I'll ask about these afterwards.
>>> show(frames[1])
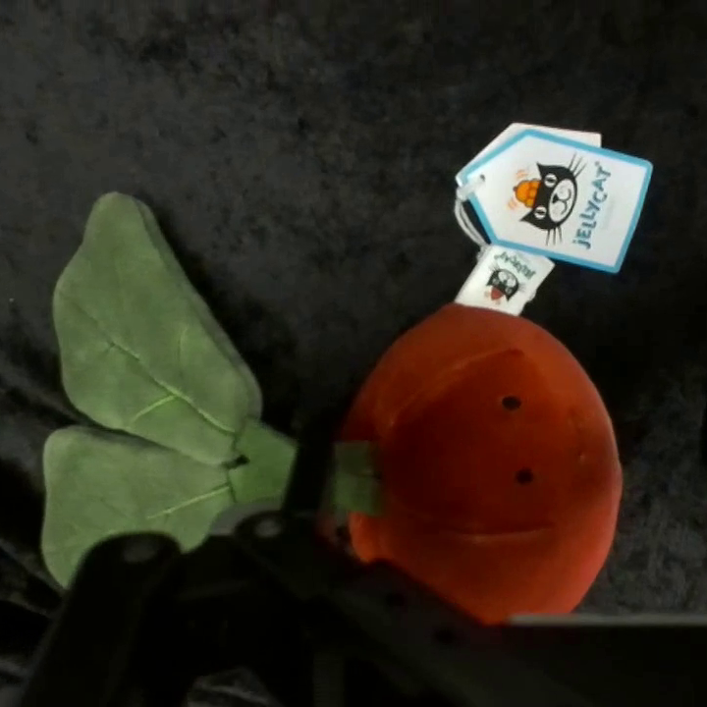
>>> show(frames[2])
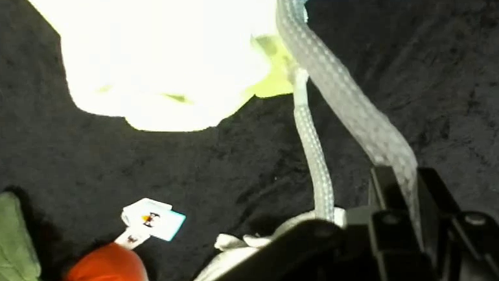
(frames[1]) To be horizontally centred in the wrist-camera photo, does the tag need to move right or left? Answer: Left
